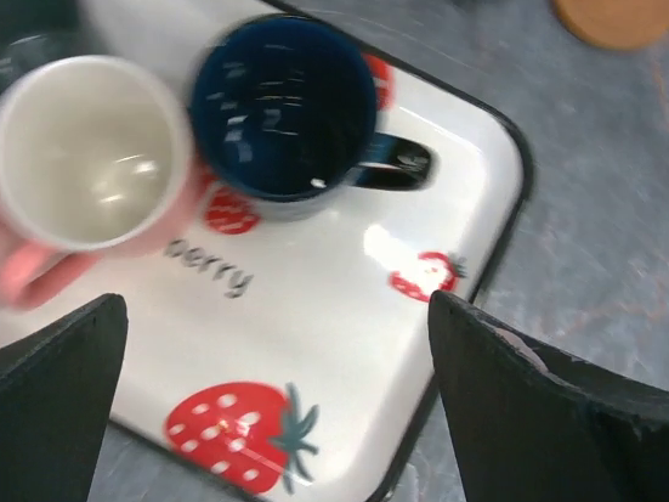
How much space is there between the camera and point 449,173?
329 millimetres

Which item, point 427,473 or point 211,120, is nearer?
point 211,120

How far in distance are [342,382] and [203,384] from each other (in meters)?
0.08

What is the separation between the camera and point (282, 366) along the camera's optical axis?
0.30 meters

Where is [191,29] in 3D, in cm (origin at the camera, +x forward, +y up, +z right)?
(32.0, 14.0, -9.1)

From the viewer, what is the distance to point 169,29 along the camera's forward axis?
1.046 feet

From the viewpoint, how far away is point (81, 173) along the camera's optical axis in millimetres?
262

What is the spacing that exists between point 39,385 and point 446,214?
0.27 meters

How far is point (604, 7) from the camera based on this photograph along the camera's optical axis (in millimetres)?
352

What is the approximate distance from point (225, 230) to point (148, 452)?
0.446ft

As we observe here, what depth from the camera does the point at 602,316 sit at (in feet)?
1.10

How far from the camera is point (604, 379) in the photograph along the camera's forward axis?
92mm

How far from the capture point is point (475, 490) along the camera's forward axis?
0.12 meters

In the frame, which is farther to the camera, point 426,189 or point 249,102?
point 426,189

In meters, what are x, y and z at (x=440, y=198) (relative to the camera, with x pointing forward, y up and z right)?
(0.327, 0.032, 0.063)

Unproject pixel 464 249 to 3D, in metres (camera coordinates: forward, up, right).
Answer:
(0.324, 0.001, 0.077)

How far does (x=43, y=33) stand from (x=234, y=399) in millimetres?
240

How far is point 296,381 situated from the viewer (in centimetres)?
30.6

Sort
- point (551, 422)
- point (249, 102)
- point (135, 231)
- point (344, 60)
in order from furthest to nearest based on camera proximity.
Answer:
point (249, 102) → point (344, 60) → point (135, 231) → point (551, 422)

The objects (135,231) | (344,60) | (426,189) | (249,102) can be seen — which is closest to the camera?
(135,231)

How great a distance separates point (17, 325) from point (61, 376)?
230 millimetres

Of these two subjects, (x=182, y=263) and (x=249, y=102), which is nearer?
(x=249, y=102)
